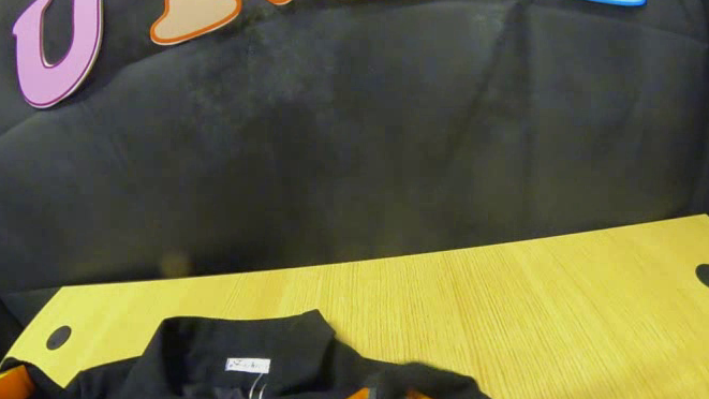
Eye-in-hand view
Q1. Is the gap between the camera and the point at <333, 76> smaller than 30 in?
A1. Yep

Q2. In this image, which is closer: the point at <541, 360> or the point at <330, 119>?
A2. The point at <541, 360>

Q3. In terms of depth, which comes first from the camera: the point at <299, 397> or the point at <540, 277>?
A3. The point at <299, 397>

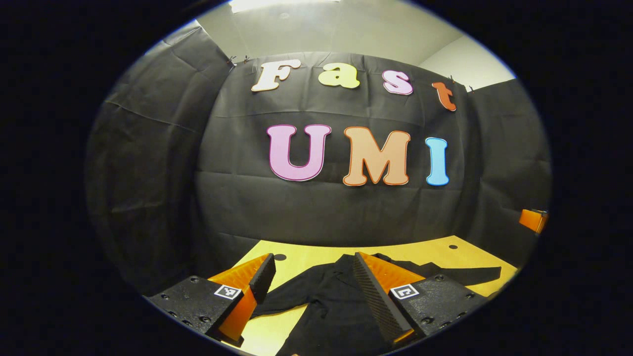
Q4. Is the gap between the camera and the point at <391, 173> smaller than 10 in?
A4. Nope

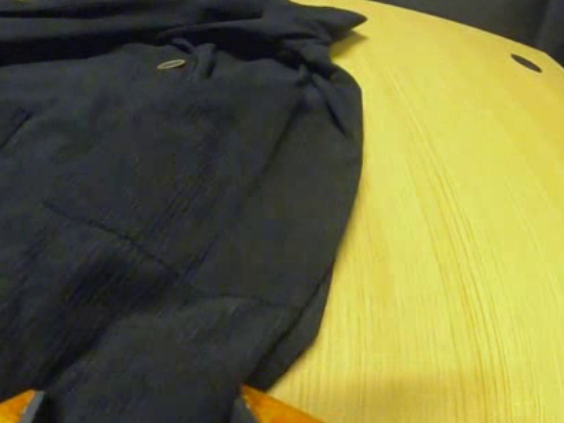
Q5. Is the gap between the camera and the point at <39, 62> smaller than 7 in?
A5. Nope

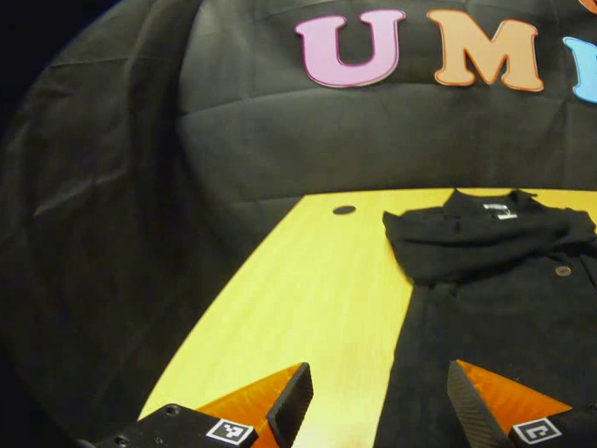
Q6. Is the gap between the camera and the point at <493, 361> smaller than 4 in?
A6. Nope

